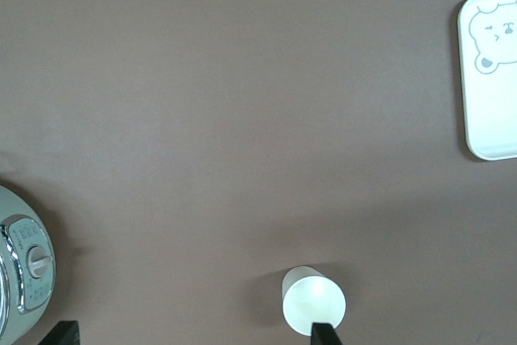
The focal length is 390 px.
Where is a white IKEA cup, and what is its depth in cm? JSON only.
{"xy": [312, 297], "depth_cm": 48.5}
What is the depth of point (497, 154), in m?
0.532
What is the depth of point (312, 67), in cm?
53.5
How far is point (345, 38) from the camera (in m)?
0.530
